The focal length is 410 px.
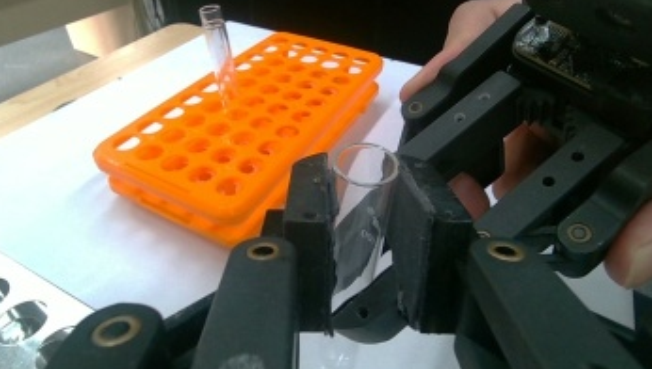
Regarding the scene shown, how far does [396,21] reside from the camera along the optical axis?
1089mm

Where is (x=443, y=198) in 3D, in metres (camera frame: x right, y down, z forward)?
(0.024, 0.003, 0.083)

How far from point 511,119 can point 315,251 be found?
3.59 inches

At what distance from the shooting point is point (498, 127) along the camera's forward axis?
0.134 meters

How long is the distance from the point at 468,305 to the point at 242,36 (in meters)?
0.524

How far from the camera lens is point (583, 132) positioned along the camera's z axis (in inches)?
4.40

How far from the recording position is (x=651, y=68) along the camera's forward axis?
10.7 cm

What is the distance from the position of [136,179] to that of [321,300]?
0.214 meters

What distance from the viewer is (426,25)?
3.452 feet

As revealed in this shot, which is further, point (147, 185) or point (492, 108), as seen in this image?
point (147, 185)

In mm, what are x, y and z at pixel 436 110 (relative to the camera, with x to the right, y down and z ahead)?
(37, -25, 138)

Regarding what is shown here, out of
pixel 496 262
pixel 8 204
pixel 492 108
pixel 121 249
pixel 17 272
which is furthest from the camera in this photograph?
pixel 8 204

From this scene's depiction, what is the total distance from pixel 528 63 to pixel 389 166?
0.063 metres

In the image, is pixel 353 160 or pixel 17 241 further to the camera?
pixel 17 241

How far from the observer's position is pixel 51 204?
299 millimetres

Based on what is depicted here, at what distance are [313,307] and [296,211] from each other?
0.067 ft

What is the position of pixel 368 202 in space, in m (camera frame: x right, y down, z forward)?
(0.009, 0.004, 0.092)

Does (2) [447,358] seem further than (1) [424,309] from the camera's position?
Yes

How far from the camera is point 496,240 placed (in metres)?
0.074

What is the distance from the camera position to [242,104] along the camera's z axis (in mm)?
319

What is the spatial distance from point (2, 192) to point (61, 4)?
146.4 centimetres

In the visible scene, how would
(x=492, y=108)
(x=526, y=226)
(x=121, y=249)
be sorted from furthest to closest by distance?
(x=121, y=249), (x=492, y=108), (x=526, y=226)

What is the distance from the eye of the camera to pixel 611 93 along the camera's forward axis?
108 mm
